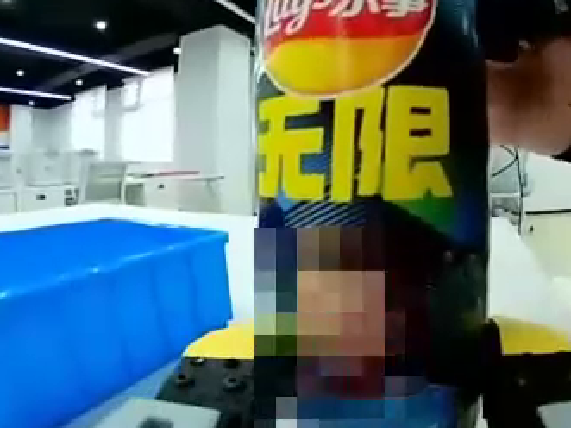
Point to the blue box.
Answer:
(75, 309)

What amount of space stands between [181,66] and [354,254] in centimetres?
507.5

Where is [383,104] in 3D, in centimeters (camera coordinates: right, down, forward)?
(1.9, -2.1, 6.6)

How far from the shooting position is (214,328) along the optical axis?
0.270 metres

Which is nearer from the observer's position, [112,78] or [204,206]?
[204,206]

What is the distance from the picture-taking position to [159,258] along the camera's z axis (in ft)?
0.706

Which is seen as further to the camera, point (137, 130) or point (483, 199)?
point (137, 130)

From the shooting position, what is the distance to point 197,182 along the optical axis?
354.1 cm

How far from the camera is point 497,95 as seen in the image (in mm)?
171

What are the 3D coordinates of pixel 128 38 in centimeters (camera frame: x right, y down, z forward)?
(-242.4, -232.0, 448.8)

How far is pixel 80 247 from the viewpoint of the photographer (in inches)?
12.37

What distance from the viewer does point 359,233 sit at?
0.227 ft

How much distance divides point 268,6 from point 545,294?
316mm

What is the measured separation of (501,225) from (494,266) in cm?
22.9

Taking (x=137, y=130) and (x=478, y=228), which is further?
(x=137, y=130)

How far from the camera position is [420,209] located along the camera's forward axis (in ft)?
0.219

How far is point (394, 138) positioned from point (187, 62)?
16.449ft

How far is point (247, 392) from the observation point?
80mm
